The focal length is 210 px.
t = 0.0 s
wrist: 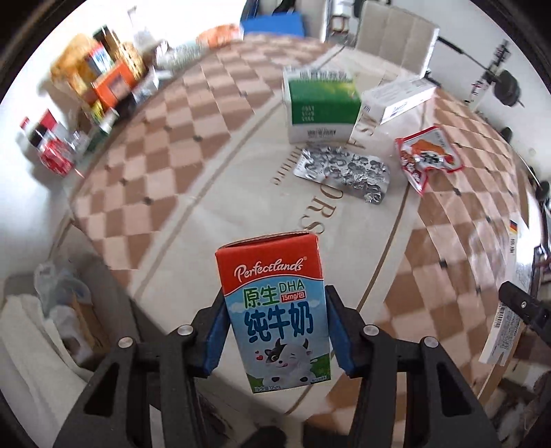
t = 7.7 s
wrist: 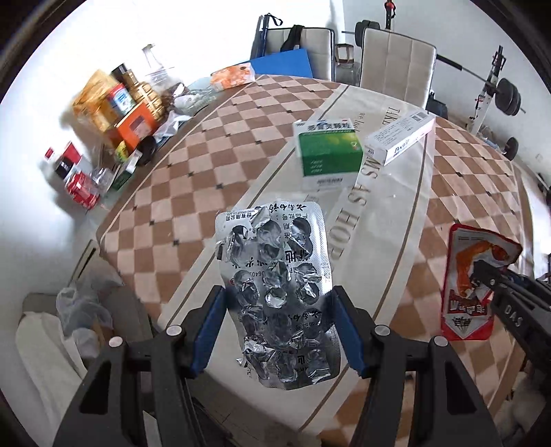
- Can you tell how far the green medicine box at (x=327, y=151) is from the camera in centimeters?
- 25.0 cm
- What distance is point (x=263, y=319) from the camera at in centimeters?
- 11.1 cm
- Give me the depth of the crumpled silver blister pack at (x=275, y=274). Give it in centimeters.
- 10.9 cm
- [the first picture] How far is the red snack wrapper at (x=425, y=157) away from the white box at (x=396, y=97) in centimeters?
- 12.0 cm
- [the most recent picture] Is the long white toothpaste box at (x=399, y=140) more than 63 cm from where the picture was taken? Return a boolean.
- false
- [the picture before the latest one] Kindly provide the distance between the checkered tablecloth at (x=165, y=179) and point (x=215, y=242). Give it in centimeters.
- 13.4 cm
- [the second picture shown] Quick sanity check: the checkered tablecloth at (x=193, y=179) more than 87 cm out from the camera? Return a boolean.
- false
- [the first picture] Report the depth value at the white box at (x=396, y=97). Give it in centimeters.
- 25.8 cm
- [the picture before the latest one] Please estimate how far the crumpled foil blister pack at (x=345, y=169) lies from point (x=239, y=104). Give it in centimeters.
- 21.4 cm
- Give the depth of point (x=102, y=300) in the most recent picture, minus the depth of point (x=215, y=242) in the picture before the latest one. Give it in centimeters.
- 37.2 cm
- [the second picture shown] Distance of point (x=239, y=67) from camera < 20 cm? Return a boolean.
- false
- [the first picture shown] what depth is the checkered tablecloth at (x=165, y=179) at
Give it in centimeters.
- 27.5 cm
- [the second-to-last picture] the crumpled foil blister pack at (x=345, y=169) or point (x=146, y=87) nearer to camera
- the crumpled foil blister pack at (x=345, y=169)
